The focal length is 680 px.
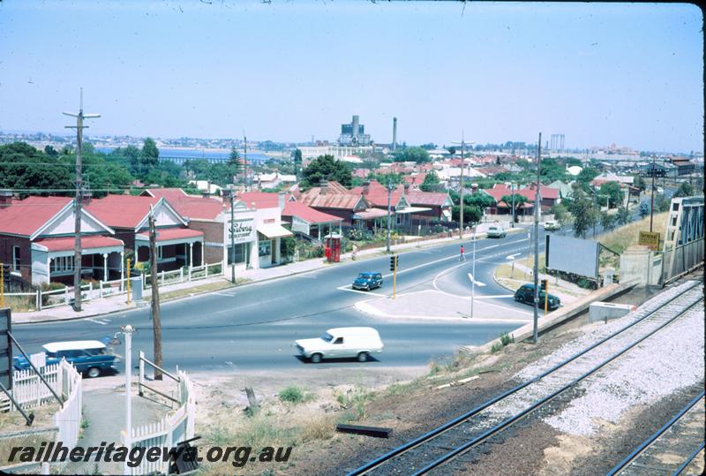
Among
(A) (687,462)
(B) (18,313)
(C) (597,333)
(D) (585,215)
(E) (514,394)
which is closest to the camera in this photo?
(A) (687,462)

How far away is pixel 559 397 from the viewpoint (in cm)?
1441

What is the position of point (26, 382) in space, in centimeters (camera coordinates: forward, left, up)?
(1673, 800, -354)

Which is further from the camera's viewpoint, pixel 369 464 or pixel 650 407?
pixel 650 407

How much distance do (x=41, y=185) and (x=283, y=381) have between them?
4424 cm

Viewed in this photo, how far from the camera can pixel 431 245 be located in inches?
2482

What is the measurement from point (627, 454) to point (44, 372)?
14.1m

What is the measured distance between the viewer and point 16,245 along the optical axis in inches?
1329

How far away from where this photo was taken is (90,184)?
75.6 metres

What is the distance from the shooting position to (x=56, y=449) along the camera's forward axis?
39.4 ft

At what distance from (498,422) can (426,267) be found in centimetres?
3627

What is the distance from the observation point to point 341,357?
25266mm

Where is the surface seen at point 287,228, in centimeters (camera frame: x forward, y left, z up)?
(5500, 529, 78)

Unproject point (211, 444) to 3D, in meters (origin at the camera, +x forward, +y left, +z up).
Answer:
(14.25, 2.95, -4.30)

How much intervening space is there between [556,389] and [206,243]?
3078 centimetres

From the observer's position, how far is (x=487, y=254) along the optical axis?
5694 cm

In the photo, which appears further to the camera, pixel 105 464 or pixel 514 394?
pixel 514 394

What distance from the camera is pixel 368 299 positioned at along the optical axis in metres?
37.1

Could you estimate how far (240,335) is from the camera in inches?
1109

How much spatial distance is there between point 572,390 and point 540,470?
4787 millimetres

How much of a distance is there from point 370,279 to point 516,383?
23879 mm

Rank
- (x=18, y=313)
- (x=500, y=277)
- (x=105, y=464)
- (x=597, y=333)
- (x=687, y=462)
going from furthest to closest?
1. (x=500, y=277)
2. (x=18, y=313)
3. (x=597, y=333)
4. (x=105, y=464)
5. (x=687, y=462)

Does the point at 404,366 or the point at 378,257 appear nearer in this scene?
the point at 404,366
